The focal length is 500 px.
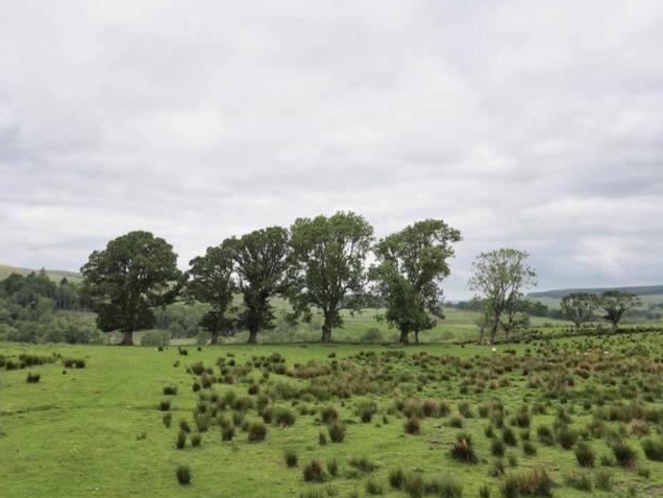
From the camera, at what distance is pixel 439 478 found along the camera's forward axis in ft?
41.6

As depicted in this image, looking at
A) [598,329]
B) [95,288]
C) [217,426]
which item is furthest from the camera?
[598,329]

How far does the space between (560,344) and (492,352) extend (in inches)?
456

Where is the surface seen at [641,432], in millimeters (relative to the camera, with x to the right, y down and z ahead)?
(10386, 6219, 18174)

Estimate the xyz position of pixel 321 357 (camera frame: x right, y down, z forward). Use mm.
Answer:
(-1000, 8903, 41183)

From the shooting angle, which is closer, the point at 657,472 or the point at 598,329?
the point at 657,472

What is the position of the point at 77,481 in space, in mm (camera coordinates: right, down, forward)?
(-6285, 5743, 11964)

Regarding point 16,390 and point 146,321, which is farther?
point 146,321

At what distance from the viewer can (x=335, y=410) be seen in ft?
63.3

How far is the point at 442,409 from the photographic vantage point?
21219 millimetres

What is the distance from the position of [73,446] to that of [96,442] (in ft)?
2.25

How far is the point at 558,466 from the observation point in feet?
48.1

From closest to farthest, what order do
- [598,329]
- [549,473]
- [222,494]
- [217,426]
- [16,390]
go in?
[222,494] < [549,473] < [217,426] < [16,390] < [598,329]

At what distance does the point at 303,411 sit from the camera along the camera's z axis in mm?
20400

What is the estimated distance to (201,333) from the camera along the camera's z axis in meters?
70.4

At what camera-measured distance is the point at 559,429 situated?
1795 centimetres

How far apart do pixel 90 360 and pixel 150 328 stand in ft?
88.7

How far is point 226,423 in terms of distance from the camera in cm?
1726

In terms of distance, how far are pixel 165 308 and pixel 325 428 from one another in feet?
151

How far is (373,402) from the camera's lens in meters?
21.8

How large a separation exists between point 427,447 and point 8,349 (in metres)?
29.9

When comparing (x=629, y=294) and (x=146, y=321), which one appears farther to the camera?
(x=629, y=294)

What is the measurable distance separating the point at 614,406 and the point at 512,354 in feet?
78.8
